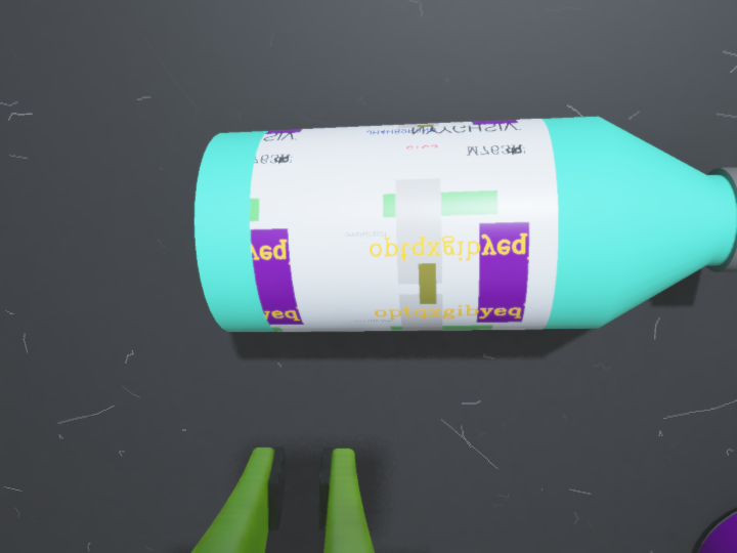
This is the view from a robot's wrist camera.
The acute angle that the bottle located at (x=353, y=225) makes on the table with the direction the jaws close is 4 degrees.
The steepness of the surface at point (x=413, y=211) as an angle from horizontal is 24 degrees.
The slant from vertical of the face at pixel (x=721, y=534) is 0 degrees.
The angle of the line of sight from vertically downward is 19 degrees.
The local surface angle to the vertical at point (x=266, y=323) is 45 degrees.
